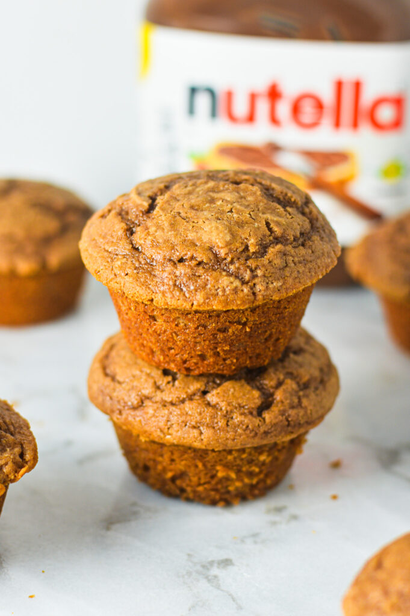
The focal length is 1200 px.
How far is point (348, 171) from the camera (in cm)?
50.1
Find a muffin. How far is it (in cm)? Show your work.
Position in the image: (209, 266)
Opposite edges: (95, 275), (337, 255)
Size in pixels = √((337 - 95)² + (275 - 255)²) = 243 px
Real size ≈ 6.6 cm
Distance = focal length · real size / size in pixels = 1200 · 6.6 / 243 = 32.6 cm
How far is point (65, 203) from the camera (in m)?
0.48
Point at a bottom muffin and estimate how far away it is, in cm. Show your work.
Position in the image: (214, 419)
Opposite edges: (97, 406), (329, 410)
Size in pixels = √((329 - 97)² + (410 - 406)²) = 232 px
Real size ≈ 6.7 cm
Distance = focal length · real size / size in pixels = 1200 · 6.7 / 232 = 34.7 cm
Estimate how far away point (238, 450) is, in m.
0.34
